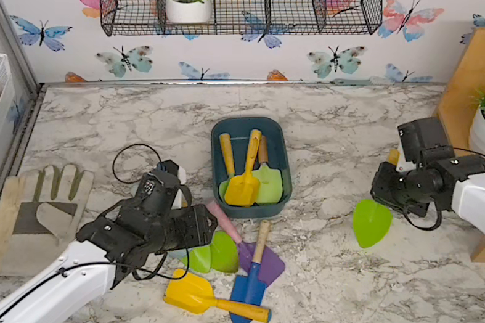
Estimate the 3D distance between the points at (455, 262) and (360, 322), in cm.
24.1
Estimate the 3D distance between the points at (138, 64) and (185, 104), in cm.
17.2
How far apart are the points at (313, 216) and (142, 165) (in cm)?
40.3
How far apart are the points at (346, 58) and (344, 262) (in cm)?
54.0
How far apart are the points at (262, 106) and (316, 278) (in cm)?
46.2
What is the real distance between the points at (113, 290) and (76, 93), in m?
0.76
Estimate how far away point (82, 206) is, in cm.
100.1
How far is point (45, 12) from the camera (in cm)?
110.1
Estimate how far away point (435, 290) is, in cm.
89.2
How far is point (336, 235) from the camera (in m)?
0.97
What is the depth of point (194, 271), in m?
0.91
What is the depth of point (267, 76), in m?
1.27
